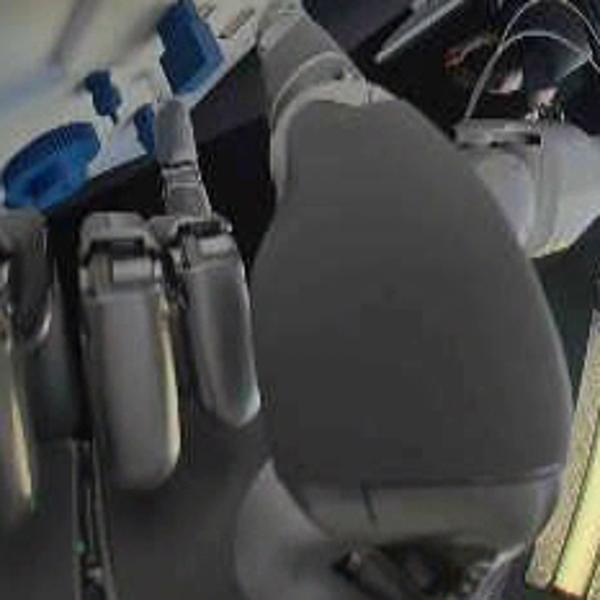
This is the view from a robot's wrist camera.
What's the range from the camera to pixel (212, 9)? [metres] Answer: Maybe 0.124 metres.
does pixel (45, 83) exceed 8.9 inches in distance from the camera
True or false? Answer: false
